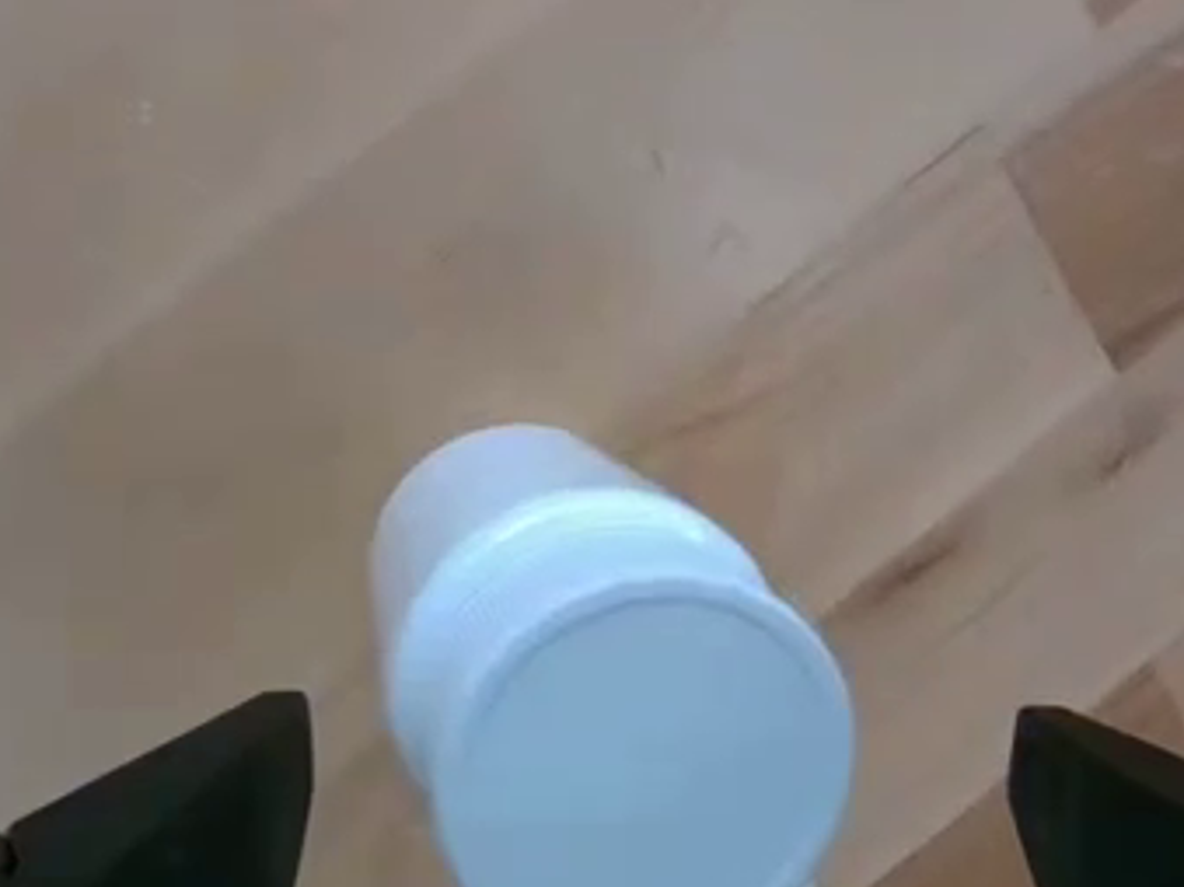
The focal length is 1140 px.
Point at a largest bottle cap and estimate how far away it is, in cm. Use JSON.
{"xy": [619, 696], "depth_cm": 8.7}
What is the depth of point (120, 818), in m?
0.078
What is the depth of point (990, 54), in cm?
15.4
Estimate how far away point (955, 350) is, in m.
0.163
